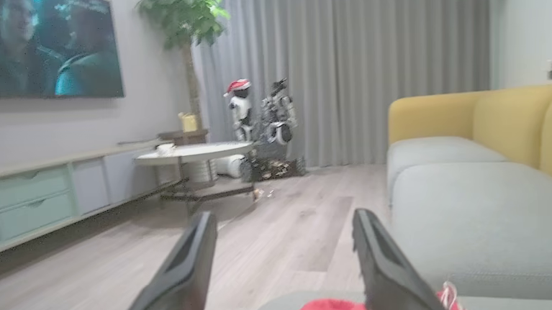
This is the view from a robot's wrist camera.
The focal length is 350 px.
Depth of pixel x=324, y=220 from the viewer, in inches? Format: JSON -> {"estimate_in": 80.9}
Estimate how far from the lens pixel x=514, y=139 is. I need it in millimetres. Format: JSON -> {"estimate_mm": 1747}
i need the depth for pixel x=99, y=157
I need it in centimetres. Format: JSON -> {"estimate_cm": 219.2}
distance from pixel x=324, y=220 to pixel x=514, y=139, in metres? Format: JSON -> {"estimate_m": 1.070}
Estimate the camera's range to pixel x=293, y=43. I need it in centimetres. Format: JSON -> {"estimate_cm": 389.5}
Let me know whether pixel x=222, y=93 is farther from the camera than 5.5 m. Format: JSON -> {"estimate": false}
